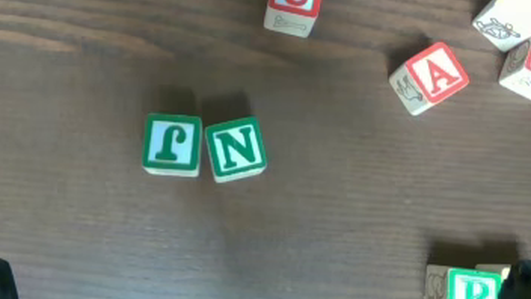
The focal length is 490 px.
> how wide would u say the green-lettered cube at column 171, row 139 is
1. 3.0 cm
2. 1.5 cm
1. 3.0 cm
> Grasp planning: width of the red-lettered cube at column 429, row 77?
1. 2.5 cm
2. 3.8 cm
2. 3.8 cm
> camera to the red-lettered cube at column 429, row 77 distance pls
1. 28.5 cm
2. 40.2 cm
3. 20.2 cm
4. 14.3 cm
1. 28.5 cm
